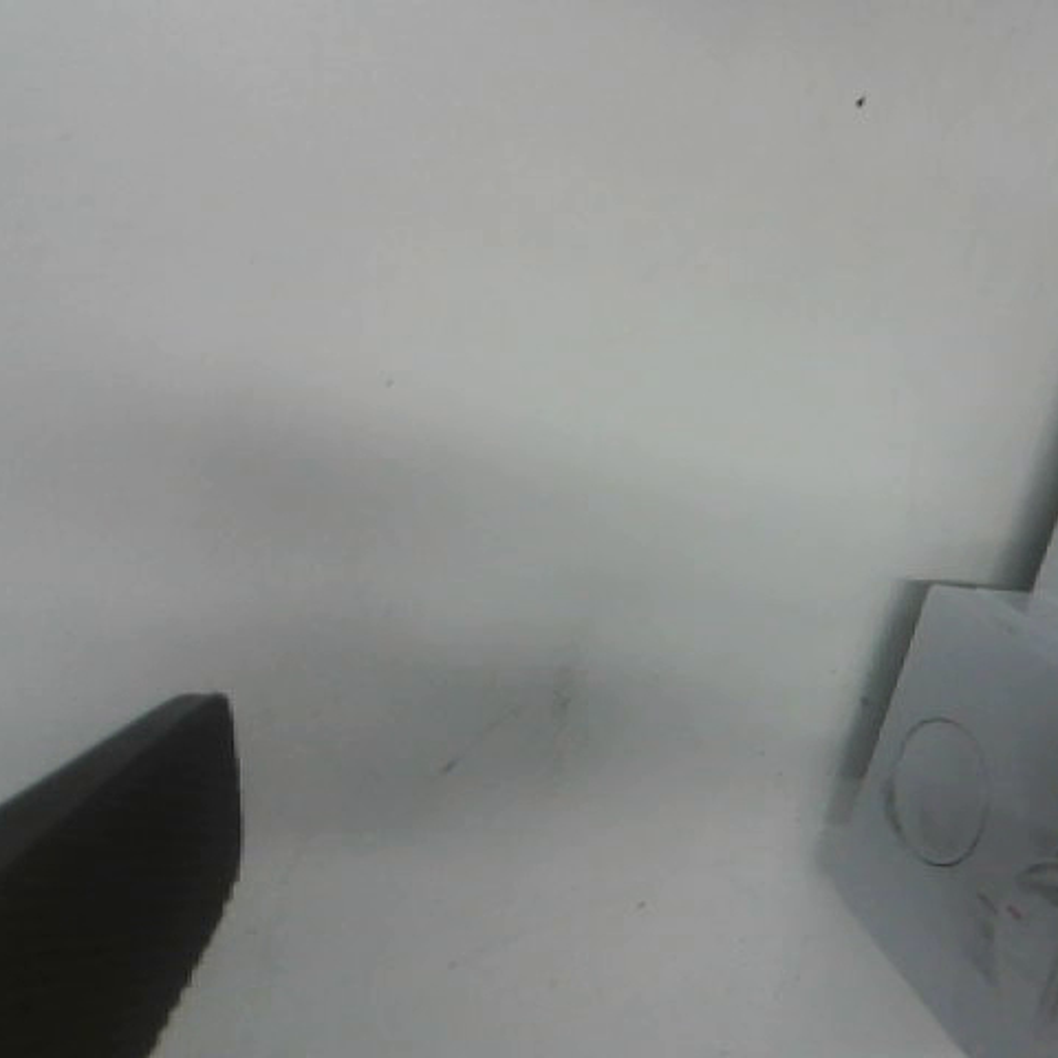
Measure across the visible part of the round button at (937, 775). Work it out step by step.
Actual size ≈ 3.6 cm
Opposite edges: (937, 719), (937, 865)
Apparent size = 865 - 719 = 146 px
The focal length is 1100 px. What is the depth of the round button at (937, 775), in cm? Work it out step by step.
Distance = focal length * actual size / apparent size = 1100 * 3.6 / 146 = 27.1 cm
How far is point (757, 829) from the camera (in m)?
0.325
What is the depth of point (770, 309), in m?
0.281
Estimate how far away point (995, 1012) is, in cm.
25.1
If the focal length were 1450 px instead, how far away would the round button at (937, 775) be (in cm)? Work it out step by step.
Distance = focal length * actual size / apparent size = 1450 * 3.6 / 146 = 35.8 cm
